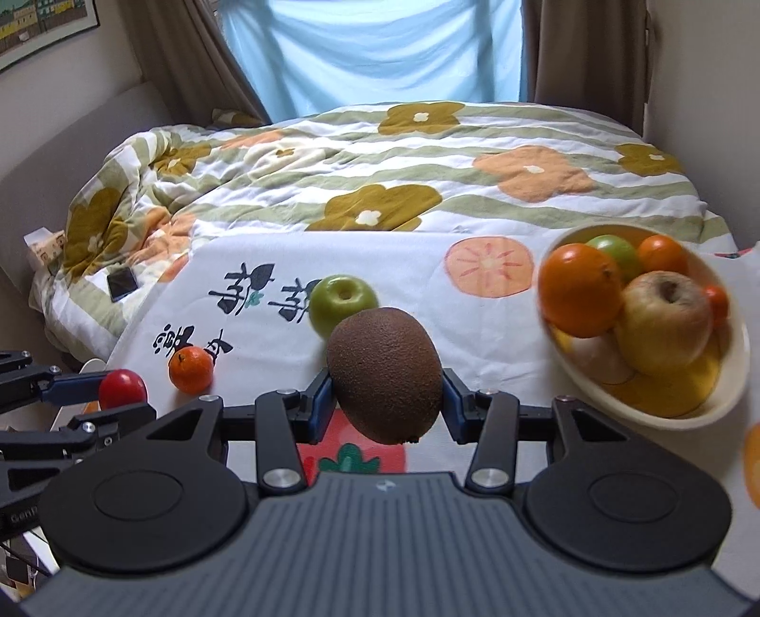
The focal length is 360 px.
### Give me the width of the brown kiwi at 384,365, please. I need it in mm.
around 40 mm

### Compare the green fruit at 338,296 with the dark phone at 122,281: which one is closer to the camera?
the green fruit

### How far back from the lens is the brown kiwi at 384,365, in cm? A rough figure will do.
around 12 cm

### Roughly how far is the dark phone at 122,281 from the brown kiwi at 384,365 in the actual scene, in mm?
around 890 mm

